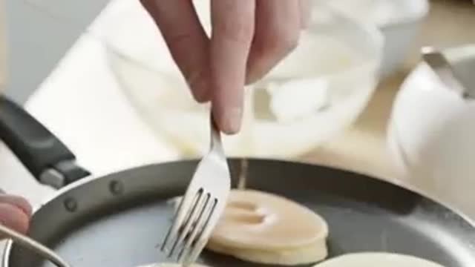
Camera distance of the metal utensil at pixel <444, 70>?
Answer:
114.7 cm
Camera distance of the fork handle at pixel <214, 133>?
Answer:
102.0 cm
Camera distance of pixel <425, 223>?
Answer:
110.9 cm
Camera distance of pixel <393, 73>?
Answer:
135.3 cm
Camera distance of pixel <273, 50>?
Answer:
99.2 cm
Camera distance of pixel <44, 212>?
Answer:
105.9 cm
